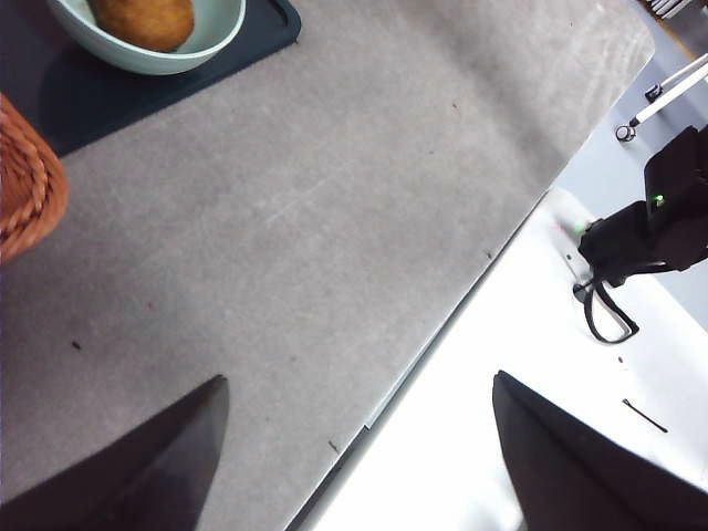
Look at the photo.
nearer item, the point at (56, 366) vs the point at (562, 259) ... The point at (56, 366)
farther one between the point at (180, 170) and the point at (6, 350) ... The point at (180, 170)
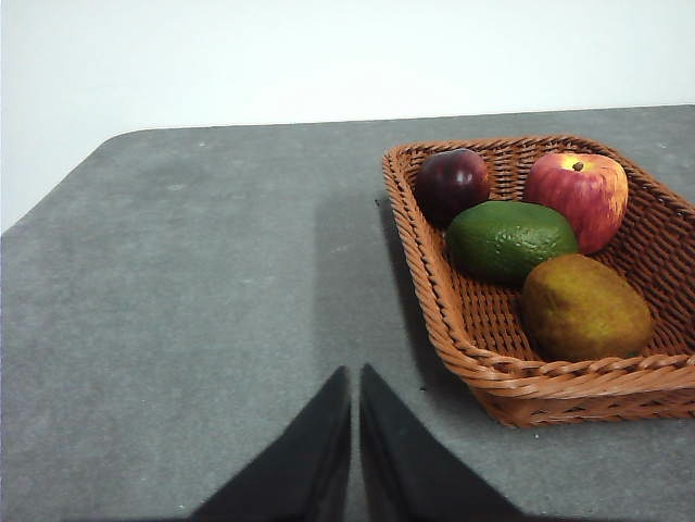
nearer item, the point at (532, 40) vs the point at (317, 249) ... The point at (317, 249)
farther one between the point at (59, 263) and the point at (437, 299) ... The point at (59, 263)
